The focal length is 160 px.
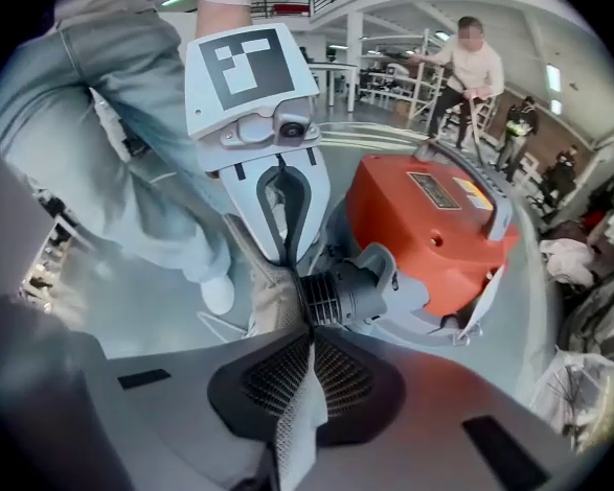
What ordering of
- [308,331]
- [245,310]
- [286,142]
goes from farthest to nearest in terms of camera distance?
1. [245,310]
2. [286,142]
3. [308,331]

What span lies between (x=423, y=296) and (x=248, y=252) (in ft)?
0.61

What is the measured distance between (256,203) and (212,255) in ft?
1.56

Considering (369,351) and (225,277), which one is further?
(225,277)

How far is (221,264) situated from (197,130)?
548 mm

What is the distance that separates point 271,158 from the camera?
128 millimetres

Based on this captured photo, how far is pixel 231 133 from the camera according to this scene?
0.334 ft

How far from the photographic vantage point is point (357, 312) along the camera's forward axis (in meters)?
0.14

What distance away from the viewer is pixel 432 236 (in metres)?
0.13

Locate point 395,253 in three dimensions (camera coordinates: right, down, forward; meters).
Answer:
(0.089, 0.008, 0.146)

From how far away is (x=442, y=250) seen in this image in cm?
11.8

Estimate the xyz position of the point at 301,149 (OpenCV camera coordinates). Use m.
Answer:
(-0.005, -0.090, 0.136)

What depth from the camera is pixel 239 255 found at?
66.1cm

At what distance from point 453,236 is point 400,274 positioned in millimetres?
68

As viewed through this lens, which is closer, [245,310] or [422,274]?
[422,274]

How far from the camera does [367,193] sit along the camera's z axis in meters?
0.18

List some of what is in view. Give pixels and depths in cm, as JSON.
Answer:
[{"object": "grey cloth dust bag", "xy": [266, 288], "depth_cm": 14.3}]

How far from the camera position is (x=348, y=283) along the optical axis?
0.14 m
